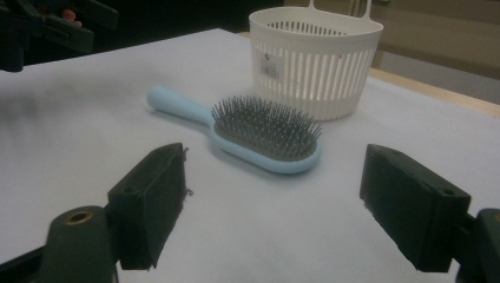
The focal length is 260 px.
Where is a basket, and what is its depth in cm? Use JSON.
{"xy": [315, 44], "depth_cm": 25.2}
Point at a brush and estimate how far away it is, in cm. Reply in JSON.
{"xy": [261, 131], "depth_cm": 24.0}
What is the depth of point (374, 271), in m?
0.165
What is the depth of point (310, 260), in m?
0.173
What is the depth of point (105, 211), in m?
0.064
